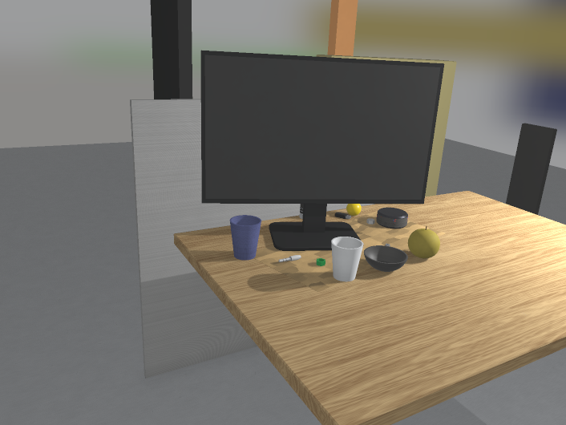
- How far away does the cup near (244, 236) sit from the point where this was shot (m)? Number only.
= 1.06
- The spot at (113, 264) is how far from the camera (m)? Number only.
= 2.55
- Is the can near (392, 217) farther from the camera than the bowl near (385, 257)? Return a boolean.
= true
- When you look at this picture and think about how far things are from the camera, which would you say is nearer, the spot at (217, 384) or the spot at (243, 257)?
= spot at (243, 257)
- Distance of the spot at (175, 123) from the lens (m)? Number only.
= 1.48
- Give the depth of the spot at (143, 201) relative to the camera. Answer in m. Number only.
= 1.52
